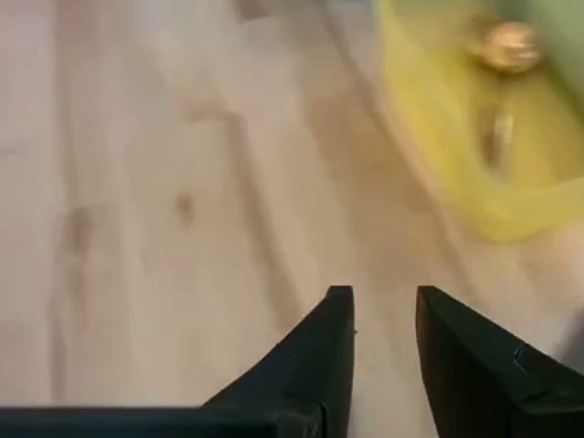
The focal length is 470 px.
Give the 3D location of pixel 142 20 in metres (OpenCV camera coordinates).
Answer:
(-0.122, -0.164, 0.405)

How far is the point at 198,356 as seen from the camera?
25.6 cm

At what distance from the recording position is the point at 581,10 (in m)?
0.28

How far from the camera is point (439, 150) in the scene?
10.81 inches

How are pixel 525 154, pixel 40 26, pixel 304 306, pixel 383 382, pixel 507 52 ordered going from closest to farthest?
pixel 383 382 → pixel 304 306 → pixel 525 154 → pixel 507 52 → pixel 40 26

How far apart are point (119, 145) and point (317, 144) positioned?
0.14m

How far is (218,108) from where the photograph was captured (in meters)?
0.35

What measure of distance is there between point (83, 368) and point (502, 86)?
32.4cm

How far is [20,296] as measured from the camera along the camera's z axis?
28.7cm

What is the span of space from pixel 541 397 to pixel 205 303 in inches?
9.08

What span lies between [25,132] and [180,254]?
0.16 m

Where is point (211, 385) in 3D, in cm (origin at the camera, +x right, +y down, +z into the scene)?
(-4.1, 8.7, 24.7)

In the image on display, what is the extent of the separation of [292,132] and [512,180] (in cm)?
15.2

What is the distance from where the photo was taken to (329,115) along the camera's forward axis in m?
0.33

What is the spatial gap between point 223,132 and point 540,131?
0.22 m

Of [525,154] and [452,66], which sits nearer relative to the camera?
[525,154]

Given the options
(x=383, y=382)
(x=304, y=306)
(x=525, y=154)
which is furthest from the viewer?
(x=525, y=154)

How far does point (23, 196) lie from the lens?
0.32m

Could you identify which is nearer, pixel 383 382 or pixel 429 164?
pixel 383 382

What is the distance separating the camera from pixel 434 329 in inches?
3.51

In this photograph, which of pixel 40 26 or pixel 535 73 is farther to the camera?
pixel 40 26

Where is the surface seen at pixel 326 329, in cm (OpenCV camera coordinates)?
(0.6, 1.9, 7.9)

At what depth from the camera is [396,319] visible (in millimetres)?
252
